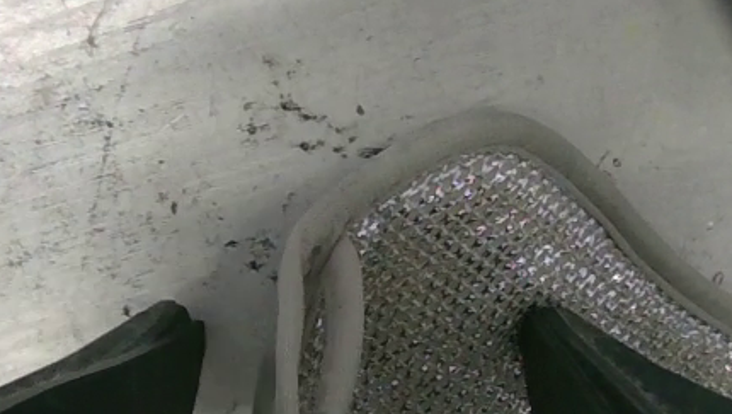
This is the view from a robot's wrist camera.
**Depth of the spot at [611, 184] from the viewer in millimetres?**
153 millimetres

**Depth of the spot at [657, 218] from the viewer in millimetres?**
156 millimetres

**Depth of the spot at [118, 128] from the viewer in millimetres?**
141 millimetres

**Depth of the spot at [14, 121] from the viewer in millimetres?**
139 millimetres

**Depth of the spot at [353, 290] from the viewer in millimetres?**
147 millimetres

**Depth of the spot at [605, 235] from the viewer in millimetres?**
151 millimetres

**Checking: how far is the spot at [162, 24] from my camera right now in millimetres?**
137 millimetres

